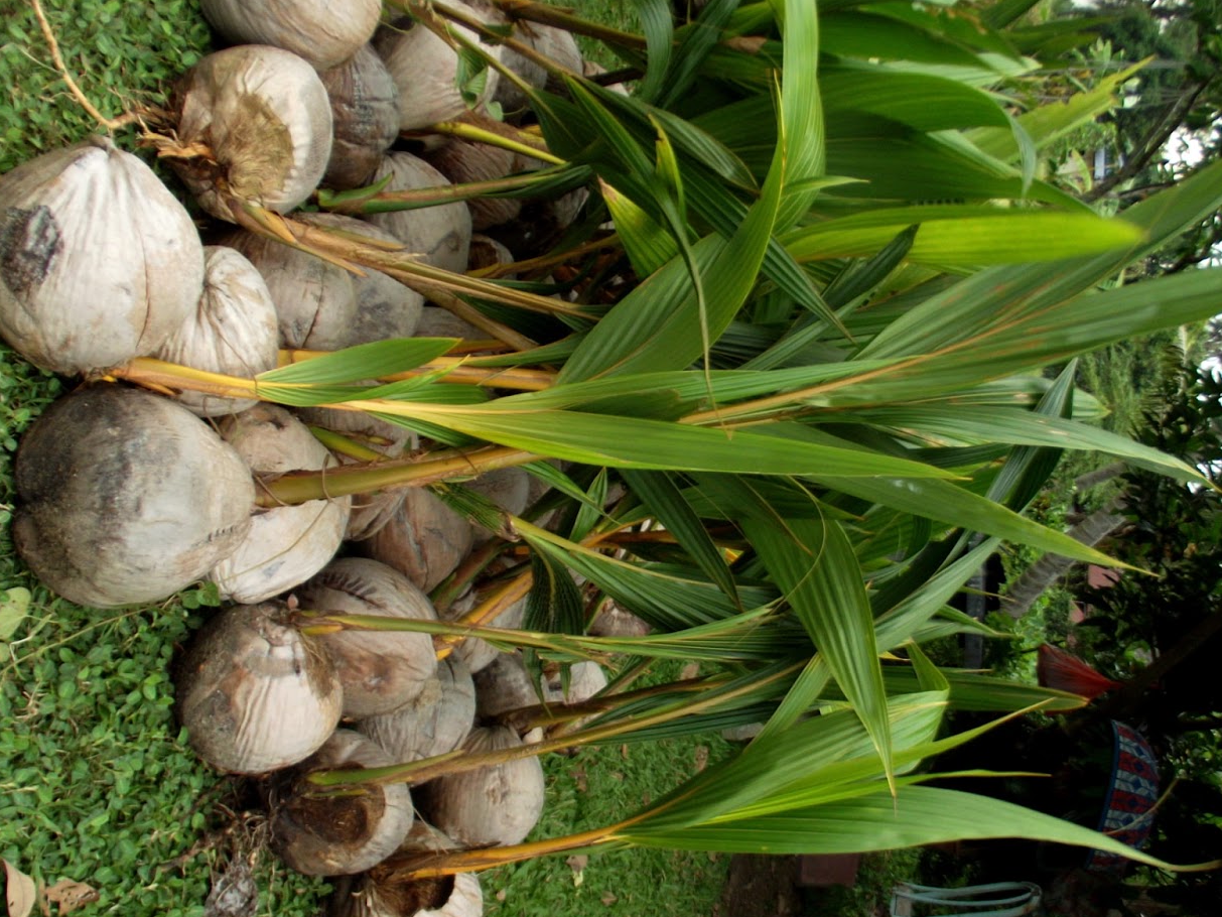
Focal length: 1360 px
Along the camera's viewing axis, pixel column 9, row 846 is 4.5 ft out.
Compared with the sprouting coconut @ column 84, row 259, the coconut seedling @ column 255, row 691 is farther from the lens by 0.8 ft.
The brown coconut @ column 126, row 498 lies at a distance from the coconut seedling @ column 255, row 691 of about 1.0 ft.
From the lens, the brown coconut @ column 126, row 498 is about 4.3 ft away.
The camera is separated from pixel column 710, row 275 by 4.2 ft.
